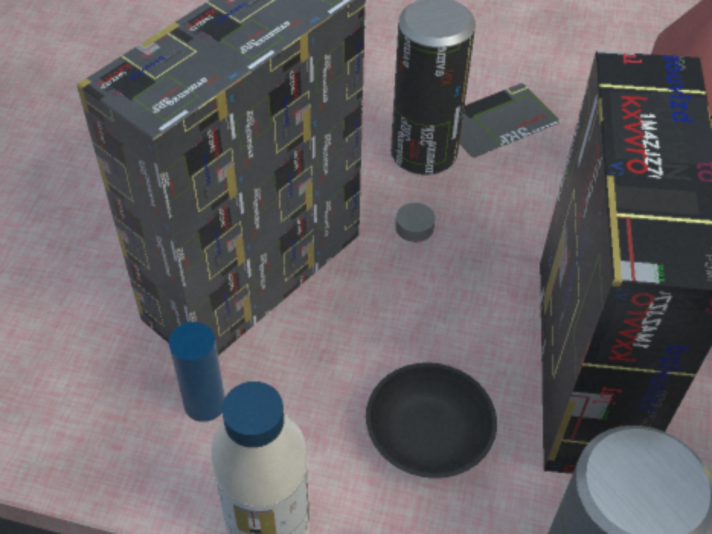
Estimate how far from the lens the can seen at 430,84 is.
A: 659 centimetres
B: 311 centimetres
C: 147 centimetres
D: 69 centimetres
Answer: D
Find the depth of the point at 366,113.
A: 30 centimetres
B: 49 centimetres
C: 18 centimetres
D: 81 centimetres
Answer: D
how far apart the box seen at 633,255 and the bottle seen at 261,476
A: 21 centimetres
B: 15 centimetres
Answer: A
